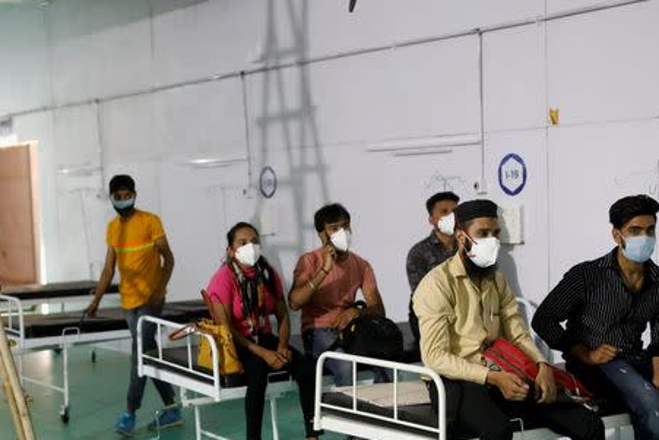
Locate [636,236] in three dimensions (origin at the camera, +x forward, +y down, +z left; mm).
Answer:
(5238, 73, -1362)

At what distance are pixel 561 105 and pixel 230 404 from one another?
139 inches

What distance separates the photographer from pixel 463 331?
5005mm

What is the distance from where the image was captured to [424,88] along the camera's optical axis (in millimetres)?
7586

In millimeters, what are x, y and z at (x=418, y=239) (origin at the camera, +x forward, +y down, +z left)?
(7721, 126, -586)

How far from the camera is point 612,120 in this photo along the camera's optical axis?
639 cm

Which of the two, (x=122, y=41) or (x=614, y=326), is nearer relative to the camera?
(x=614, y=326)

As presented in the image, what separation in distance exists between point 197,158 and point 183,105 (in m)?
0.49

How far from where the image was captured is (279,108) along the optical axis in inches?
352

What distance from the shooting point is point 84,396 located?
9021 mm

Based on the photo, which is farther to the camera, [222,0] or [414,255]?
[222,0]

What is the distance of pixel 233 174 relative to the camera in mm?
9560

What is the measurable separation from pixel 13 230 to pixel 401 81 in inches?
303

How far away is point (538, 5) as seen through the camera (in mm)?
6753

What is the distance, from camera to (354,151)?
826cm

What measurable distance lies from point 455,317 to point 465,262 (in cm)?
24

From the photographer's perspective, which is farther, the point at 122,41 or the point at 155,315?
the point at 122,41

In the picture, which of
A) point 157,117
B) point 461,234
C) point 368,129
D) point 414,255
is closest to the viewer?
point 461,234

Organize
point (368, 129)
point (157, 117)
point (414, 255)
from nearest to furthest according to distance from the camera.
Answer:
point (414, 255)
point (368, 129)
point (157, 117)

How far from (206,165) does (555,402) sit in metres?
5.46

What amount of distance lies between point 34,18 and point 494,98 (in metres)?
6.86

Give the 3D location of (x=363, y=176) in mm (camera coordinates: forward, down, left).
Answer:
(8191, -305, -233)

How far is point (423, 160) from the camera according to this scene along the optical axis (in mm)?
7636
